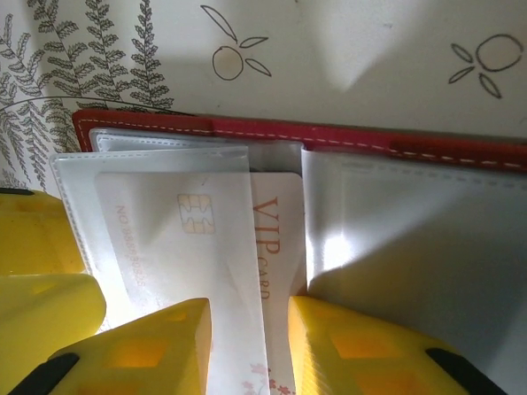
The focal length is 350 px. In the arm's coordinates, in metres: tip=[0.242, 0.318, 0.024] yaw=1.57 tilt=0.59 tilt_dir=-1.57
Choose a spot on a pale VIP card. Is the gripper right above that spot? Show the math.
Pale VIP card: at (275, 227)
Spot straight below the gripper: (261, 300)
Error right in the picture: about 0.004 m
Error up in the picture: about 0.026 m
Picture right, in the arm's axes = (cos(yaw), sin(yaw)) = (cos(1.57), sin(1.57)) = (0.001, 1.000)
Picture up, in the arm's axes = (-sin(yaw), cos(yaw)) = (-1.000, 0.001)
Move = error right * picture right + error up * picture up = 0.004 * (0.001, 1.000) + 0.026 * (-1.000, 0.001) = (-0.026, 0.004) m
Target = tip + move = (0.242, 0.318) + (-0.026, 0.004) = (0.216, 0.322) m
Distance to move = sqrt((-0.026)^2 + 0.004^2) = 0.026 m
Lined up (within 0.02 m)? 0.026 >= 0.02, so no
